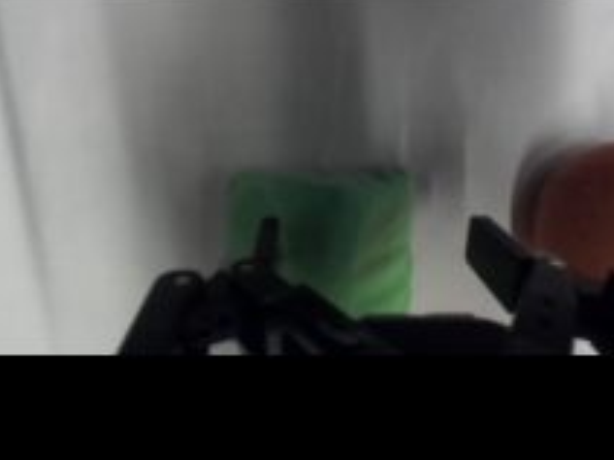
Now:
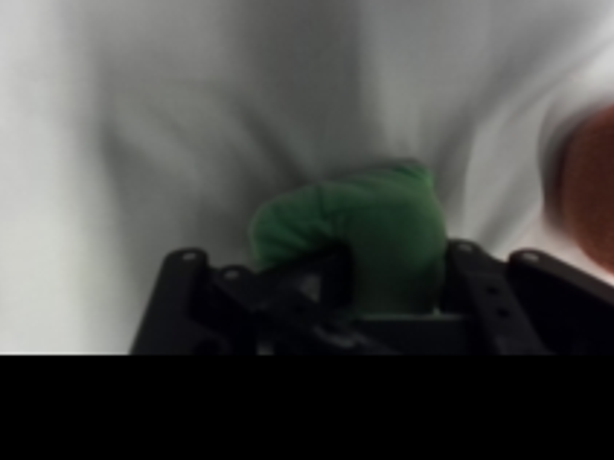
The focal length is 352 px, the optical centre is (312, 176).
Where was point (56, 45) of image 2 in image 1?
[112, 136]
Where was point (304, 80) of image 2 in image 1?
[306, 150]
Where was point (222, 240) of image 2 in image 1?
hidden
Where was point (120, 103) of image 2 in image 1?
[161, 177]
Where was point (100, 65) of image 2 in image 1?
[145, 149]
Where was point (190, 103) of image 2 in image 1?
[215, 174]
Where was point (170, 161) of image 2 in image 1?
[200, 220]
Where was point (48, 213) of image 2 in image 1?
[107, 265]
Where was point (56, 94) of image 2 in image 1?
[113, 173]
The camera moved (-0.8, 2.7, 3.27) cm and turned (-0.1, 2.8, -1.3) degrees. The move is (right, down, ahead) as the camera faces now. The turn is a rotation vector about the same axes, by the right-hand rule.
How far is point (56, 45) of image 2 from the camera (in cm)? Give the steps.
In image 1: (112, 136)
Lens distortion: small
Without the rotation = (112, 136) rotated by (0.1, -2.8, 1.3) degrees = (90, 129)
Parallax in y = 129 - 45 = 84 px
Pixels from centre = 129 - 176 = -47 px
Depth = (focal length * move down - pixels from centre * move ahead) / parallax = (352 * 2.7 - (-47) * 3.27) / 84 = (950.4 - (-153.69)) / 84 = 1104.09 / 84 = 13.1 cm
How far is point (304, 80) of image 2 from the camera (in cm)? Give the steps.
In image 1: (306, 150)
Lens distortion: small
Without the rotation = (306, 150) rotated by (0.1, -2.8, 1.3) degrees = (289, 149)
Parallax in y = 149 - 80 = 69 px
Pixels from centre = 149 - 176 = -27 px
Depth = (focal length * move down - pixels from centre * move ahead) / parallax = (352 * 2.7 - (-27) * 3.27) / 69 = (950.4 - (-88.29)) / 69 = 1038.69 / 69 = 15.1 cm
